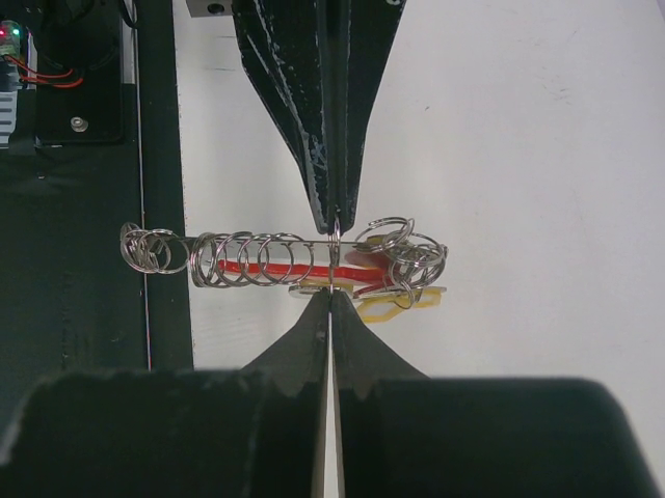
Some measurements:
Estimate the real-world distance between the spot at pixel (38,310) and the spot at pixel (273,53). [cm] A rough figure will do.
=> Close to 32 cm.
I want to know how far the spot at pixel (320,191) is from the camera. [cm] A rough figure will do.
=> About 14 cm.
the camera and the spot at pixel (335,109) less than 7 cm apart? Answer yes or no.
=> No
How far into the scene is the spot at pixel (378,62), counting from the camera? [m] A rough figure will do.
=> 0.11 m.
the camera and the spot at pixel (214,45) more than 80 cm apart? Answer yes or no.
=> No
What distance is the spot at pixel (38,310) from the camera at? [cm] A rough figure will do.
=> 32 cm, roughly.
